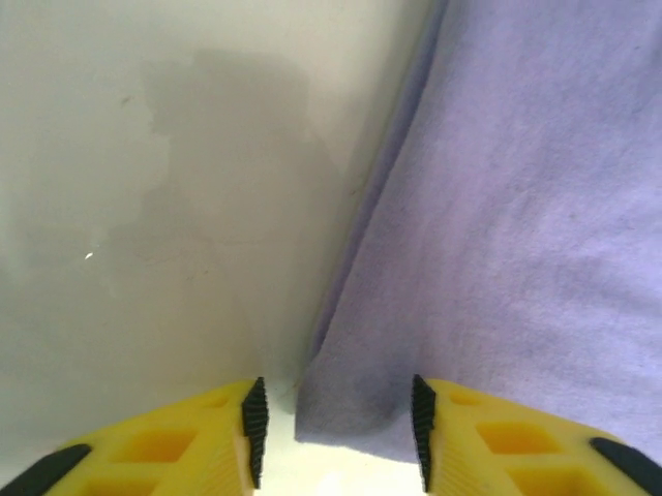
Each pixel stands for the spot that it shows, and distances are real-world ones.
- the point at (587, 134) ↔ the point at (177, 314) distance: 10.3 cm
- estimated depth of the point at (587, 134): 9.6 cm
- the point at (410, 87) depth (from camera): 8.2 cm
